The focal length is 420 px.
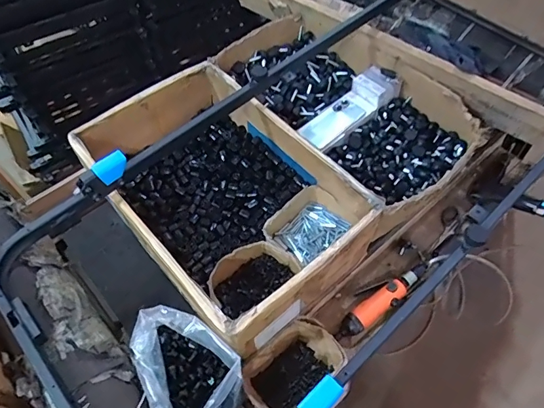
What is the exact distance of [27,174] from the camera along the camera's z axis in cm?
172.6

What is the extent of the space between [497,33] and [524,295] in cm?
101.5

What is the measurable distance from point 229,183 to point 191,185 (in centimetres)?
8.7

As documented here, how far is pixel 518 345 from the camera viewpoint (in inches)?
55.62

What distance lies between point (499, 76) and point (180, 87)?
70.3 cm

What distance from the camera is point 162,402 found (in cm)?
58.9

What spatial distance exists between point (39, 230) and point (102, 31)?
1.474 metres

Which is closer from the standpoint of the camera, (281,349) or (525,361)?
(281,349)

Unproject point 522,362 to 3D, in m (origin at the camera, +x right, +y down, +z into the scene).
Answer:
(0.834, 0.527, 1.409)

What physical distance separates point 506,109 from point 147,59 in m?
1.263

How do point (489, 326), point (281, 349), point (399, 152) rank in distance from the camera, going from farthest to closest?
point (489, 326) > point (399, 152) > point (281, 349)

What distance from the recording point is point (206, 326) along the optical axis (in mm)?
656

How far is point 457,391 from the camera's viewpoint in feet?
4.585

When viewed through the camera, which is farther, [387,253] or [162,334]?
[387,253]

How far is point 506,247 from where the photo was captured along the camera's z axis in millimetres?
1415

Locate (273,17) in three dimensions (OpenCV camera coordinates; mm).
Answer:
(5, -529, 1202)

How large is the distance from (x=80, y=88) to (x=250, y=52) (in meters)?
1.264

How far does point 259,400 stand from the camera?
722 millimetres

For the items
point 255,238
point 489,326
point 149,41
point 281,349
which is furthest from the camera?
point 149,41

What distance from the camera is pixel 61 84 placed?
1.983m

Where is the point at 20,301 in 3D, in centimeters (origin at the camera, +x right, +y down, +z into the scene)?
(-35.7, 13.8, 60.2)

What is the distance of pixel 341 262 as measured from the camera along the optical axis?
0.745m

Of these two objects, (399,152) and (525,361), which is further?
(525,361)
